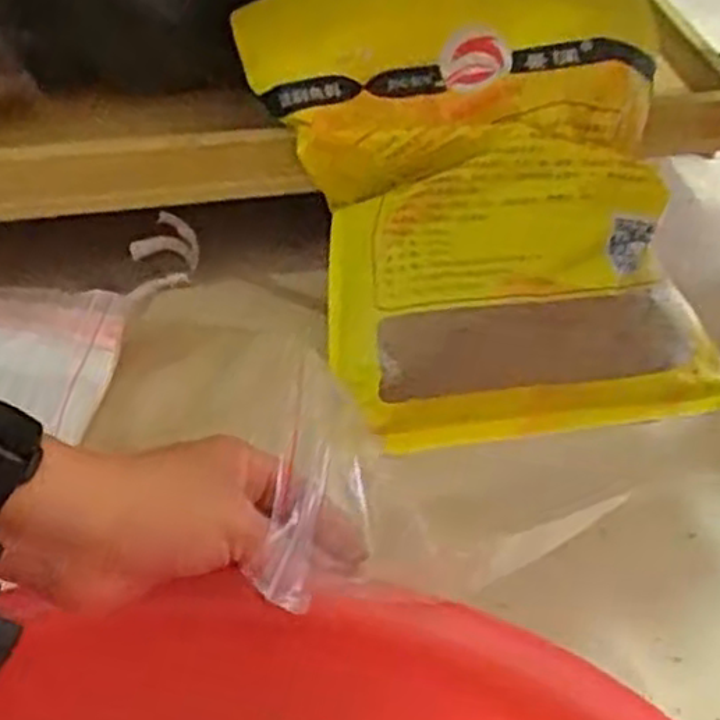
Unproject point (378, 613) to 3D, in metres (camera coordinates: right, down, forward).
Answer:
(0.008, 0.108, 0.375)

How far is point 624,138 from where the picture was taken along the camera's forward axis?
0.687 m

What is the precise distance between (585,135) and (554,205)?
0.185 ft

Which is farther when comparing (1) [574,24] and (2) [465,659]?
(1) [574,24]

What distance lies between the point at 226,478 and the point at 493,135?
423 millimetres

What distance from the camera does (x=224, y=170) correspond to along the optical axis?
0.694 metres

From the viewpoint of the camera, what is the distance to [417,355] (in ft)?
2.144

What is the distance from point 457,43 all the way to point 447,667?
494mm

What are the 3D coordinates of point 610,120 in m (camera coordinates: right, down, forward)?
(0.190, -0.181, 0.683)

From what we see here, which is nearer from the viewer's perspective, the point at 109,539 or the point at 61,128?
the point at 109,539

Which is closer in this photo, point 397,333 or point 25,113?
point 397,333

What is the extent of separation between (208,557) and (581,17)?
55.9cm

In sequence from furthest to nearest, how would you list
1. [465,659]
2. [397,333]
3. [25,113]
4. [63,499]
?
[25,113] > [397,333] > [465,659] > [63,499]

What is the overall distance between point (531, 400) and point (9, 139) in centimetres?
43.7

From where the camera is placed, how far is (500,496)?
2.297 ft

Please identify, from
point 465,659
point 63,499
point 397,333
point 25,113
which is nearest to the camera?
point 63,499

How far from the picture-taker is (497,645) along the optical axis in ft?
1.207

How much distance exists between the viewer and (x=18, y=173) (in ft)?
2.225

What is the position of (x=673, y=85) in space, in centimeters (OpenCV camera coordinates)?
(27.5, -24.0, 78.9)

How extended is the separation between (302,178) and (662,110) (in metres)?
0.328

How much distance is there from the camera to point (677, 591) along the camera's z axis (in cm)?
57.3

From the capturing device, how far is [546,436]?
68.9 cm

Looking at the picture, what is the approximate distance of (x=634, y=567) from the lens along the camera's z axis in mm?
577
